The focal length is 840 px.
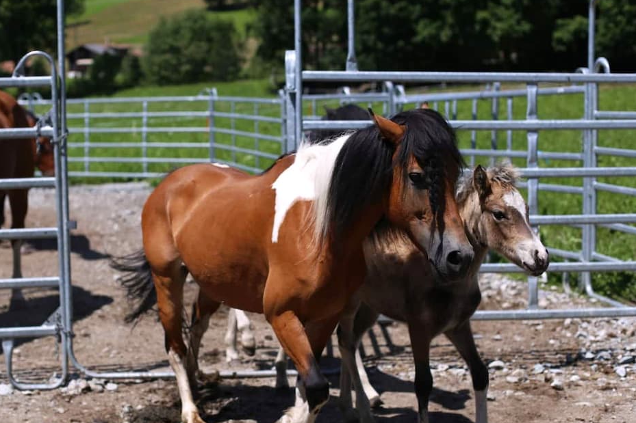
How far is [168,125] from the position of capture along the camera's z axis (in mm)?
25169

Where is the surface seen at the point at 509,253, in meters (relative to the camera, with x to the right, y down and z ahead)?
(0.99, 0.22, 4.36)

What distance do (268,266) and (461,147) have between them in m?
9.43

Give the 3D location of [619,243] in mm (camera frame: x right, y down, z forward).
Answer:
(3168, 339, 8920)

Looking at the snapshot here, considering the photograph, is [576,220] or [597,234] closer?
[576,220]

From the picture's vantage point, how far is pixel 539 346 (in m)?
6.50

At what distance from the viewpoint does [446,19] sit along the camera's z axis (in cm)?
3972

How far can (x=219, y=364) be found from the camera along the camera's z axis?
6300mm

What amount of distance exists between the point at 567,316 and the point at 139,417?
121 inches

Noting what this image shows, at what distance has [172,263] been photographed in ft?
17.1

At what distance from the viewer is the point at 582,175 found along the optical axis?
6035mm

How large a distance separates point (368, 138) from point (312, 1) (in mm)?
38716

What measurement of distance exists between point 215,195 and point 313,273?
1.10 meters

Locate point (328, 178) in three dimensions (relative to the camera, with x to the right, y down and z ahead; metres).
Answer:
(0.05, -0.16, 4.17)

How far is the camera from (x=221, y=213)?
4831 mm

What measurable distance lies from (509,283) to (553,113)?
50.2ft

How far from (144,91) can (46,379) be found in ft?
136

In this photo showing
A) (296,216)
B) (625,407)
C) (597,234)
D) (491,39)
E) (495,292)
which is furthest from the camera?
(491,39)

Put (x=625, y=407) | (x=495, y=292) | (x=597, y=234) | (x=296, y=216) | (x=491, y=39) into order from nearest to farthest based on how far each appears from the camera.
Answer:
(x=296, y=216), (x=625, y=407), (x=495, y=292), (x=597, y=234), (x=491, y=39)

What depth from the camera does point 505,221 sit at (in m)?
4.36

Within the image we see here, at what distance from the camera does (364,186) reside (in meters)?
4.02

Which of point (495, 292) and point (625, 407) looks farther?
point (495, 292)

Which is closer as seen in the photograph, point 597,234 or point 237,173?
point 237,173
